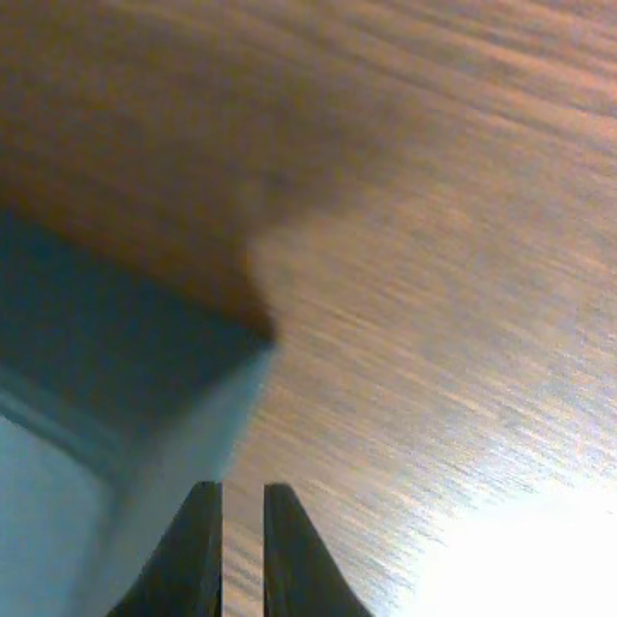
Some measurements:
L/R offset from the fingertips to the bright white glare (metres) = right by 0.081
gripper advance to level with the bright white glare (metres) = 0.029
wrist frame vert delta from the tool axis to the bright white glare (metres) = down by 0.043
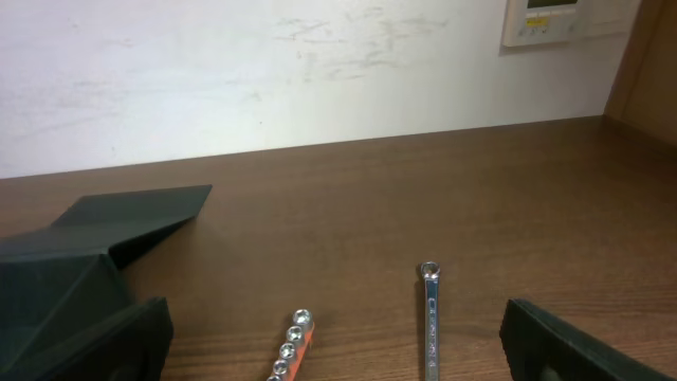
L/R offset from the fingertips to the wrench located at [428, 268] (metres) = right by 0.092
gripper advance to level with the wrench located at [428, 268] (metres) = 0.209
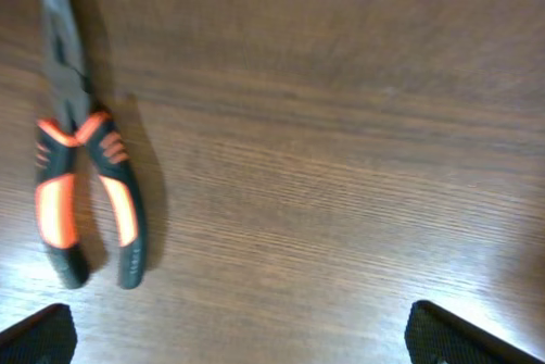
L/R offset from the fingertips to the long-nose pliers (metres) = left by 0.075
gripper advance to level with the long-nose pliers (metres) = 0.092
